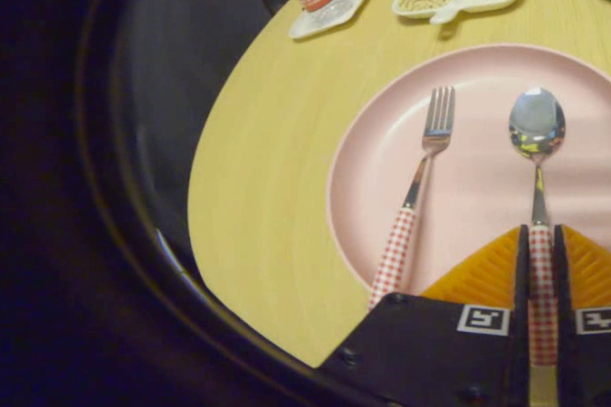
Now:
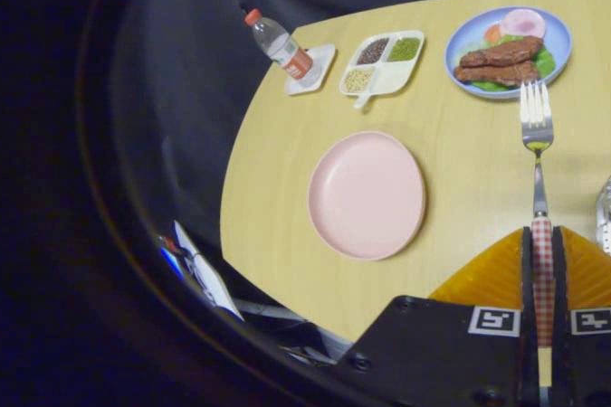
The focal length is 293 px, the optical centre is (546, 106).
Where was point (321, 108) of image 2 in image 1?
[355, 46]
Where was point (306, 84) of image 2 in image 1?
[326, 20]
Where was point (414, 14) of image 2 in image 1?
out of view
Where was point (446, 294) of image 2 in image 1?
on the gripper
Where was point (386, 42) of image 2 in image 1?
out of view
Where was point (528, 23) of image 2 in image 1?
out of view
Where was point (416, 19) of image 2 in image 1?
out of view
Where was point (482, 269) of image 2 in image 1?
on the gripper
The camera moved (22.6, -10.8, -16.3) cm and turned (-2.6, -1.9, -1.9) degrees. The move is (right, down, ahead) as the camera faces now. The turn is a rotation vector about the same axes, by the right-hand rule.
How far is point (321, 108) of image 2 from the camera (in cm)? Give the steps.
Same point in image 1: (355, 46)
Lens distortion: too large to triangulate
Estimated depth ≈ 45.0 cm
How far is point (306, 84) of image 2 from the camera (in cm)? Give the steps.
Same point in image 1: (326, 20)
Lens distortion: too large to triangulate
Estimated depth ≈ 46.5 cm
